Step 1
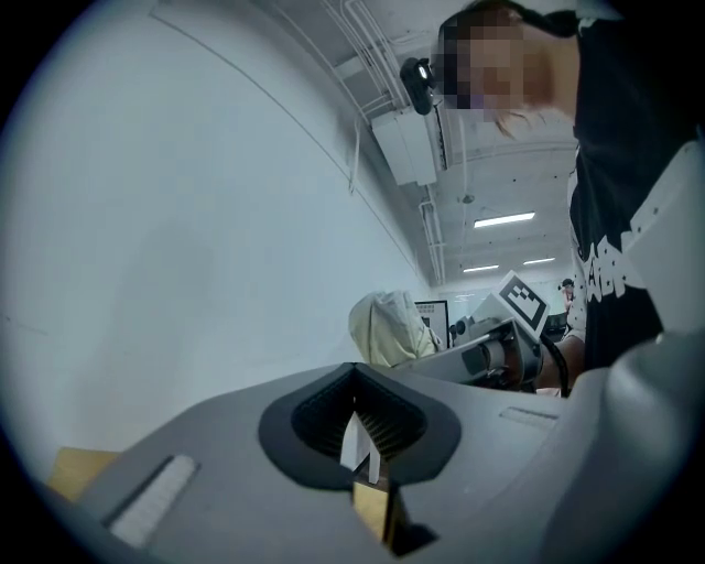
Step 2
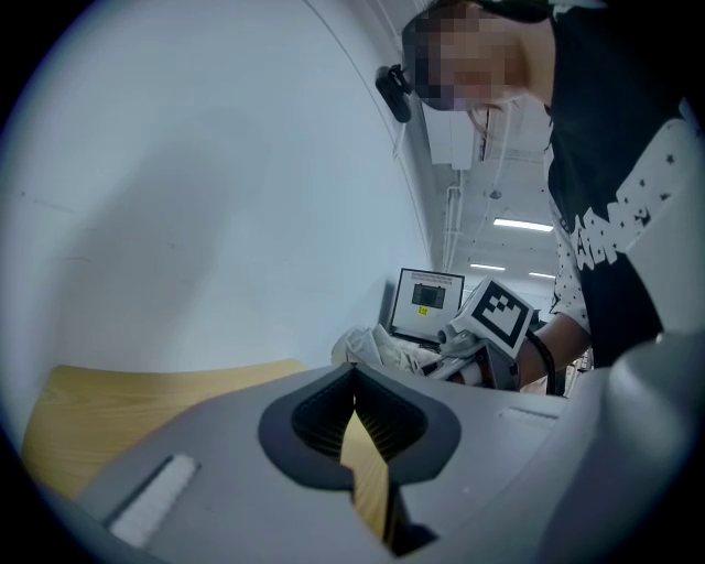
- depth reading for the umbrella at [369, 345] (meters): 0.16
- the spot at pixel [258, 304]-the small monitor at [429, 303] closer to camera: spot at pixel [258, 304]
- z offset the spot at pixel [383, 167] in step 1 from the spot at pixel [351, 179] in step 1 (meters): 0.97
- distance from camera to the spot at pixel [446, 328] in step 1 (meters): 0.82
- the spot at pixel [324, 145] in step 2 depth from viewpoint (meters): 0.48
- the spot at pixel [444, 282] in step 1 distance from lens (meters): 5.41
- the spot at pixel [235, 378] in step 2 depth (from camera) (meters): 0.29
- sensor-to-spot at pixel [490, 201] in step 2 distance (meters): 2.03
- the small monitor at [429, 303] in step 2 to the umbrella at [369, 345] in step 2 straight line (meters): 0.96
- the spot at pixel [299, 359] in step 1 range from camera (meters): 0.58
